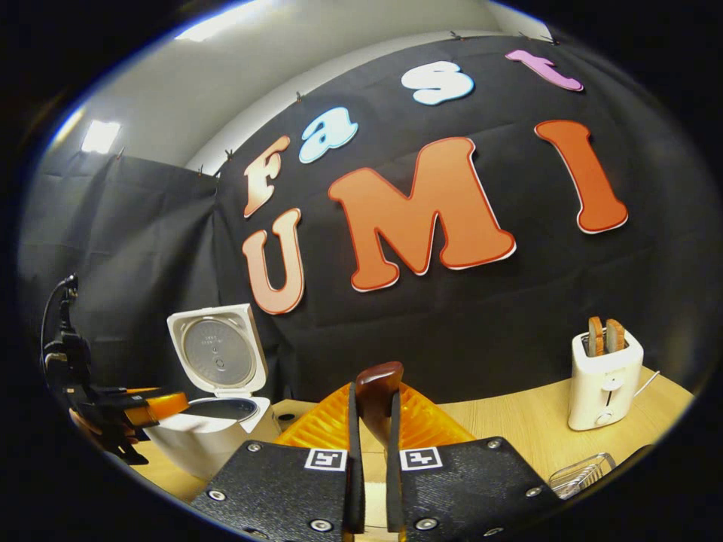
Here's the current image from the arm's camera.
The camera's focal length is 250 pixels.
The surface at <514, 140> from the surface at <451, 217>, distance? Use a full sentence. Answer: As the crow flies, the surface at <514, 140> to the surface at <451, 217> is 27.6 cm.
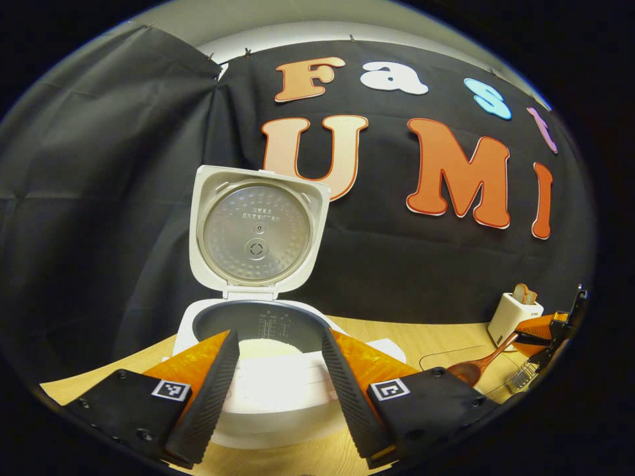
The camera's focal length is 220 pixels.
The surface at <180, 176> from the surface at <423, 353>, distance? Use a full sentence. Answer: As the crow flies, the surface at <180, 176> to the surface at <423, 353> is 99.8 cm.
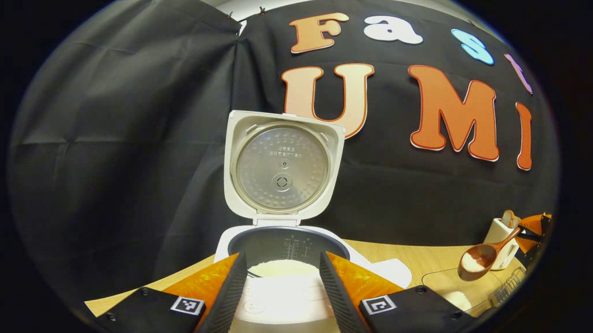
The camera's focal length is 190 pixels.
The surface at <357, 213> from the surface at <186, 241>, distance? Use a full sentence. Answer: As the crow flies, the surface at <357, 213> to the surface at <186, 241> is 66.1 cm.
